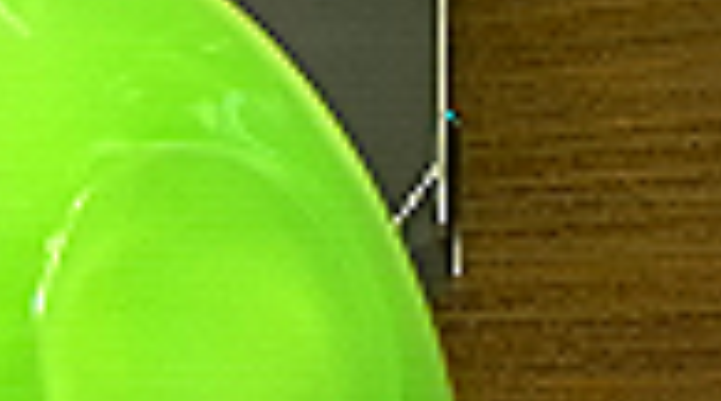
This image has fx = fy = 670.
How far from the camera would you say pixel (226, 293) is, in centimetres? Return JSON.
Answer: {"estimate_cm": 16.8}
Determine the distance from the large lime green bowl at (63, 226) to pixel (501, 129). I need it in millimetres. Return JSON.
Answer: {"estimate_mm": 546}
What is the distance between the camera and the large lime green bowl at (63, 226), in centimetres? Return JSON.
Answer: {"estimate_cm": 17.8}
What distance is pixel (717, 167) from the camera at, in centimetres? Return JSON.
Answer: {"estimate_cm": 63.2}
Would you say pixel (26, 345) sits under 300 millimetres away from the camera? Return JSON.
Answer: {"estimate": true}
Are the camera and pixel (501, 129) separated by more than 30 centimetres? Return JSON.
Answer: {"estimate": true}
